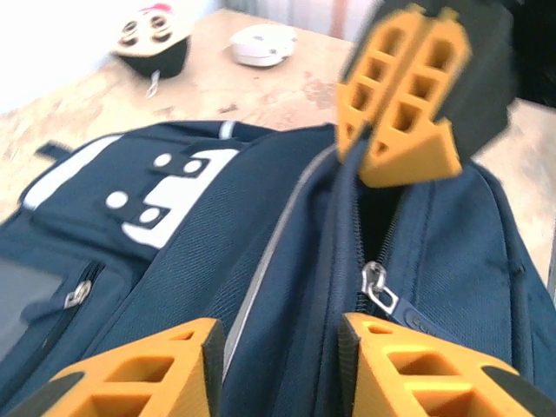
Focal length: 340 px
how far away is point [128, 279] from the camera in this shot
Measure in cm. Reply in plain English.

It's about 23.0cm away.

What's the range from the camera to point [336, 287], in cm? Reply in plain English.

I'd say 9.8cm.

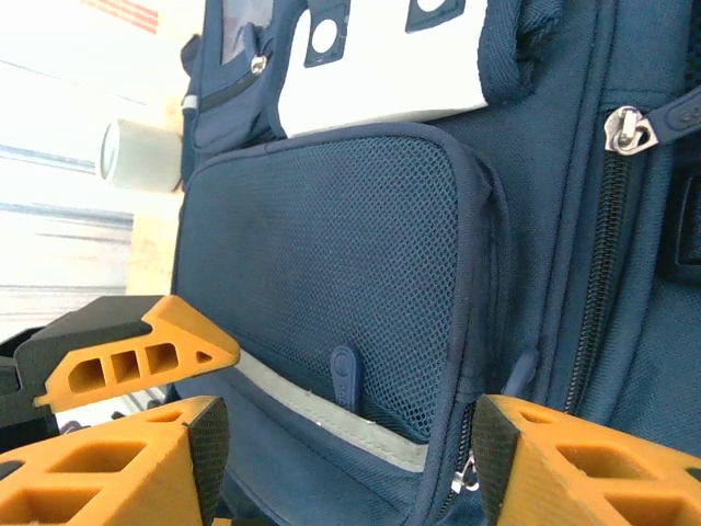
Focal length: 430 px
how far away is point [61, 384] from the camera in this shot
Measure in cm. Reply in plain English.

It's about 13.3cm away.

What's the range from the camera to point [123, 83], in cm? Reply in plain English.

I'd say 60.9cm.

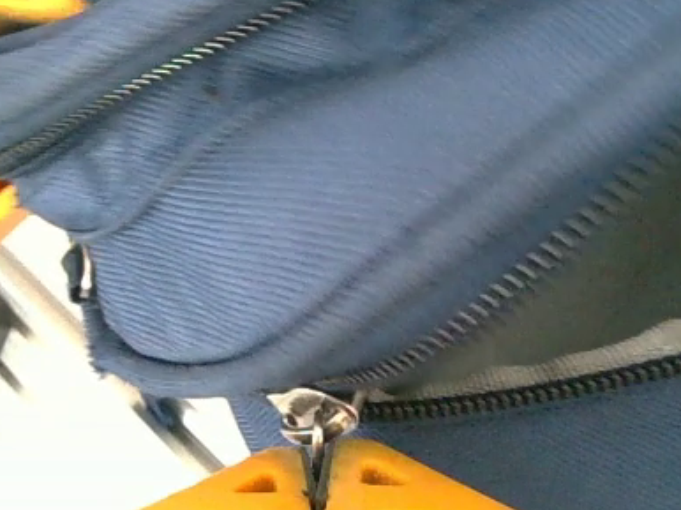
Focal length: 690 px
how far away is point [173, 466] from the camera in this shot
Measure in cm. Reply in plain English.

It's about 32.6cm away.

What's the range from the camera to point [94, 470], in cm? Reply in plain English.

I'd say 35.5cm.

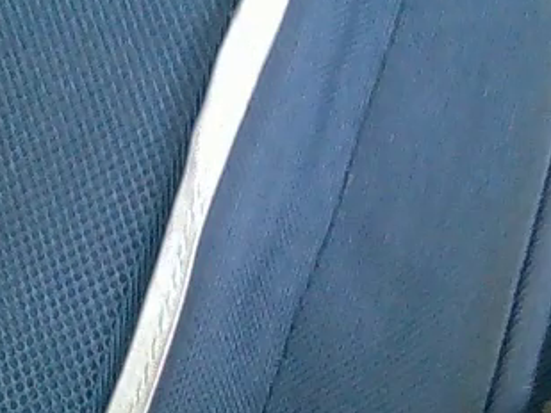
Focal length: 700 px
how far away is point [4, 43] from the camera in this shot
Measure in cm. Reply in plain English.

It's about 12.0cm away.

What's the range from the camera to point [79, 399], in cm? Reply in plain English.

I'd say 10.8cm.

